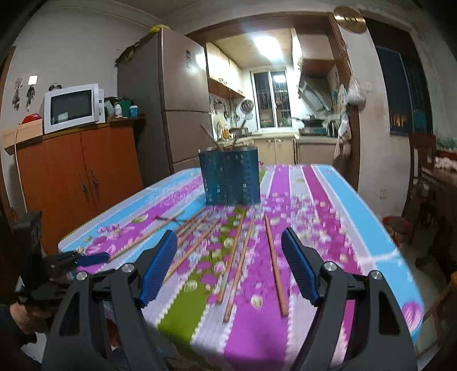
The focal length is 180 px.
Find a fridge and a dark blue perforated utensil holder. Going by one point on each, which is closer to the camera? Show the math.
Fridge: at (171, 100), depth ~ 99.1 cm
Dark blue perforated utensil holder: at (231, 175), depth ~ 40.6 cm
Depths: 40.6 < 99.1
Answer: dark blue perforated utensil holder
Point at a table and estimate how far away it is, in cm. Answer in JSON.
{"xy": [356, 216], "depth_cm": 29.8}
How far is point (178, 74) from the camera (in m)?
1.002
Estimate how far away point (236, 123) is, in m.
3.571
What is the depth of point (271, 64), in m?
2.858
